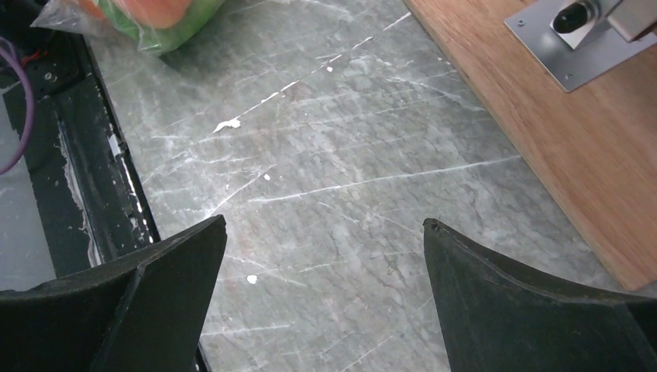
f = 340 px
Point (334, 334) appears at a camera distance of 12 in.
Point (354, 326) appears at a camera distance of 12 in.
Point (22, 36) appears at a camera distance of 17 in.
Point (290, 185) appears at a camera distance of 14 in.
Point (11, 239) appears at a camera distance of 15 in.
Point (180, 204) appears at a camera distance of 15 in.
